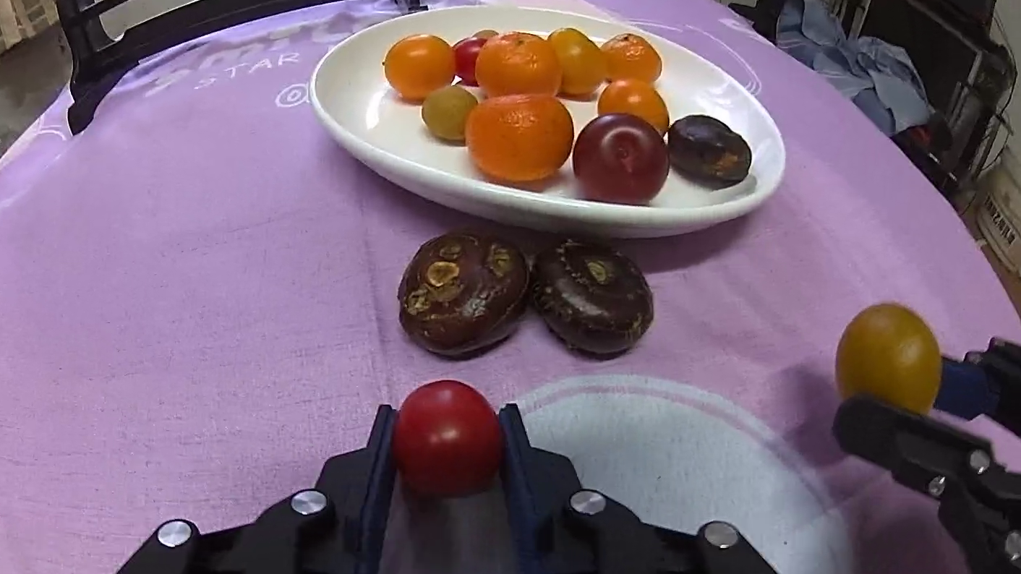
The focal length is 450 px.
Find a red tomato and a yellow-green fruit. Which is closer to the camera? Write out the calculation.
Red tomato: at (446, 436), depth ≈ 10.2 cm
Yellow-green fruit: at (446, 106), depth ≈ 18.9 cm
Comparison: 10.2 < 18.9
Answer: red tomato
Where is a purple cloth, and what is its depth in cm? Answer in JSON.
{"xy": [153, 322], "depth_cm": 15.0}
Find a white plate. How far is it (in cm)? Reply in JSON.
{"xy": [362, 113], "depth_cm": 21.1}
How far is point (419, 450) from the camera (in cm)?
10.3
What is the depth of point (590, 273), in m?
0.133
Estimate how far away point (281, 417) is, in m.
0.129
